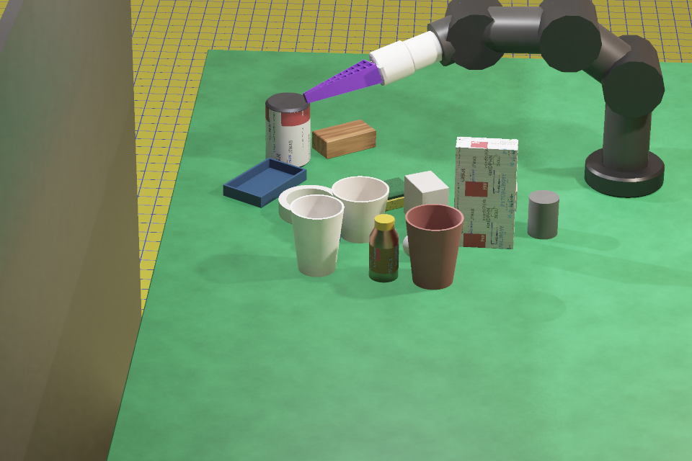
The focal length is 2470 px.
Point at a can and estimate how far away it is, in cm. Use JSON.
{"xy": [287, 128], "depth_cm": 403.9}
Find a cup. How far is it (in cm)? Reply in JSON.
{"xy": [360, 205], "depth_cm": 380.7}
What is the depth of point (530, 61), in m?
4.477
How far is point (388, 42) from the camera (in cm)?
658.1
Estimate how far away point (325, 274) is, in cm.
375.6
